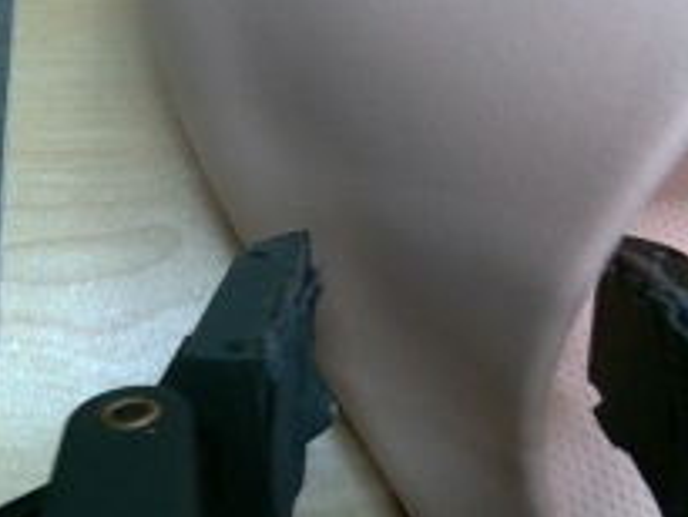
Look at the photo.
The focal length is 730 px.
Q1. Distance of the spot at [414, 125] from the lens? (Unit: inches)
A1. 4 inches

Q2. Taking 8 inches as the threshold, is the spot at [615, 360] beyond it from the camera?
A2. no

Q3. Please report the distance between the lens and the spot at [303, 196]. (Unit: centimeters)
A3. 10 centimeters

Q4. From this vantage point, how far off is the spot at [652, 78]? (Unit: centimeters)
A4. 8 centimeters

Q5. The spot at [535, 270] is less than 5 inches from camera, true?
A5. yes

